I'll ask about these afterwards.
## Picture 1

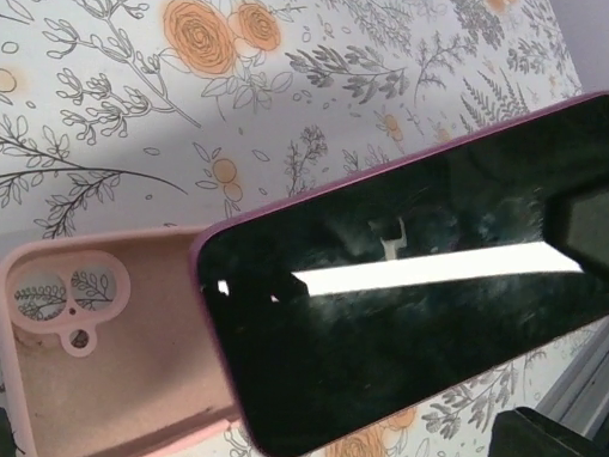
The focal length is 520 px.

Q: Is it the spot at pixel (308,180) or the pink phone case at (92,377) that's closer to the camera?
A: The pink phone case at (92,377)
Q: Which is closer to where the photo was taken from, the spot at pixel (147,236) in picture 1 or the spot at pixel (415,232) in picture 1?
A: The spot at pixel (415,232) in picture 1
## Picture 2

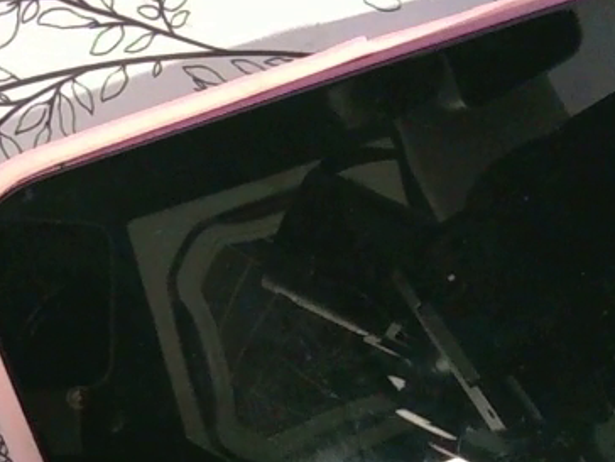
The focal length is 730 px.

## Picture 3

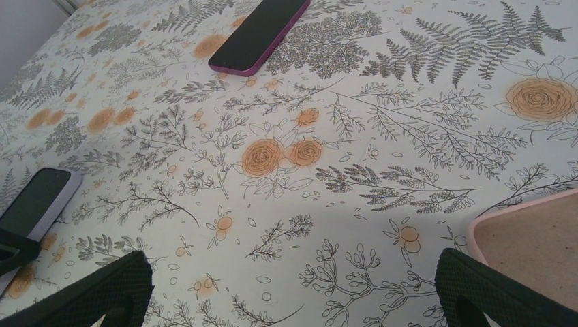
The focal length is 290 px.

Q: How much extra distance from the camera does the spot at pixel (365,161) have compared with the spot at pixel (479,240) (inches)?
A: 2.1in
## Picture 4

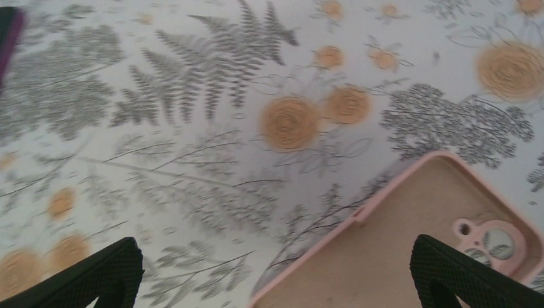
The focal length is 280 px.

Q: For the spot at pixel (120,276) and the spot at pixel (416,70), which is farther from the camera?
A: The spot at pixel (416,70)
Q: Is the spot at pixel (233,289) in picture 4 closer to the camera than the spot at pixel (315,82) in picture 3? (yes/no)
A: Yes
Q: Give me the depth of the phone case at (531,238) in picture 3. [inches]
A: 6.4in
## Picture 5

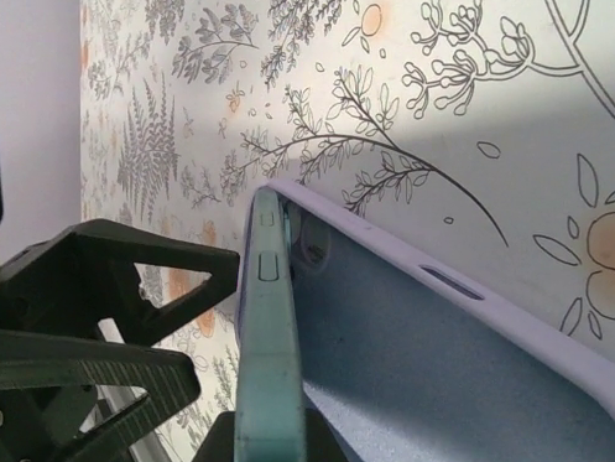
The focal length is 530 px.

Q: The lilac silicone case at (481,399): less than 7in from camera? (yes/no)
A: Yes
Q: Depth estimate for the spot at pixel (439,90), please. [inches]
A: 5.4in
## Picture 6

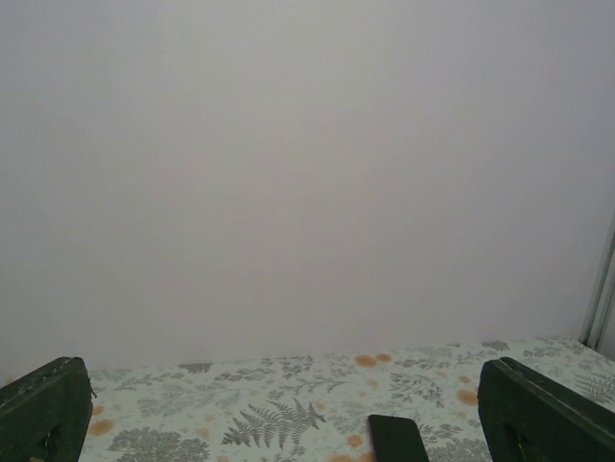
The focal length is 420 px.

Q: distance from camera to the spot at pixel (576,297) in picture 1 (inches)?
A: 6.8in
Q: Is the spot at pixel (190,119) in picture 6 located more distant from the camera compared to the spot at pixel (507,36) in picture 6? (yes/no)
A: No
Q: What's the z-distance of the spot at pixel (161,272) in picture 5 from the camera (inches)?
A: 13.2in
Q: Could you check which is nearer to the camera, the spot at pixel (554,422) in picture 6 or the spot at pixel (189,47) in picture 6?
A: The spot at pixel (554,422) in picture 6
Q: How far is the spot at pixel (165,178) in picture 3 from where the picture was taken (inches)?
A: 11.2in
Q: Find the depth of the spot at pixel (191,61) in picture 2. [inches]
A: 4.4in
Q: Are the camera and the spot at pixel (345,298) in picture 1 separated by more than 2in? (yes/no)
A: Yes
